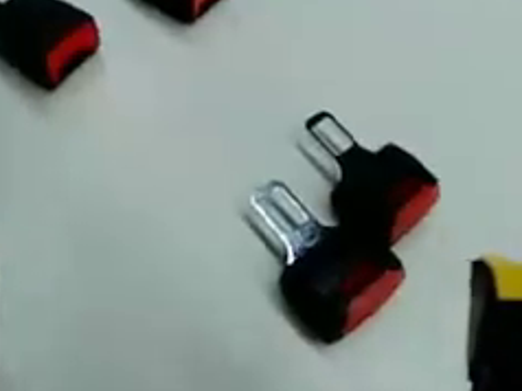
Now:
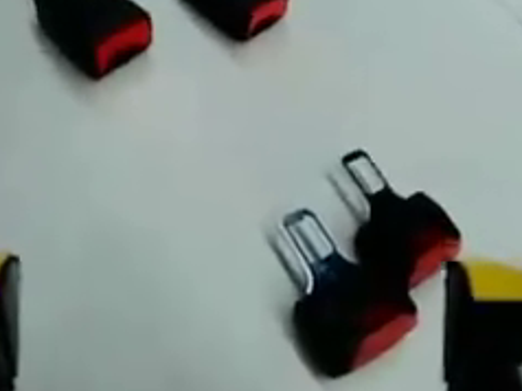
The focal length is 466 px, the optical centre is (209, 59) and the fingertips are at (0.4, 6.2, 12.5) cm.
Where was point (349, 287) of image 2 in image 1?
[330, 251]
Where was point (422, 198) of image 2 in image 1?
[393, 150]
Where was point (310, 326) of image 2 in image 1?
[298, 295]
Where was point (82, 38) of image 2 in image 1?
[32, 51]
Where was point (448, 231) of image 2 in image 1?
[424, 180]
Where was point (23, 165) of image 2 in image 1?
out of view
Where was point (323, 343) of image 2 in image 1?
[314, 311]
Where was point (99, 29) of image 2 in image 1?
[47, 39]
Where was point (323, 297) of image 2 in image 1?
[306, 265]
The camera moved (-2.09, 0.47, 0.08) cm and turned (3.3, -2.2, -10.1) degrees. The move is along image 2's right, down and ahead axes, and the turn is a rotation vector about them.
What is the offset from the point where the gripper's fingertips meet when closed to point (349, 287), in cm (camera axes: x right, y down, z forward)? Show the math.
Same point in image 1: (330, 251)
Lens distortion: too large to triangulate
Depth ≈ 19.4 cm
Right of the camera ≈ 6.6 cm
Down from the camera ≈ 10.7 cm
From the fingertips = (right, down, depth) - fingertips = (6.6, 10.7, 19.4) - (0.4, 6.2, 12.5) = (6.2, 4.5, 6.9) cm
Is that point where the fingertips would close? no
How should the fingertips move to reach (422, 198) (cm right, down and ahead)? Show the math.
Same point in image 1: (393, 150)
Lens distortion: too large to triangulate
Depth ≈ 23.2 cm
Right of the camera ≈ 11.9 cm
Down from the camera ≈ 7.7 cm
From the fingertips = (right, down, depth) - fingertips = (11.9, 7.7, 23.2) - (0.4, 6.2, 12.5) = (11.5, 1.5, 10.7) cm
Is that point where the fingertips would close? no
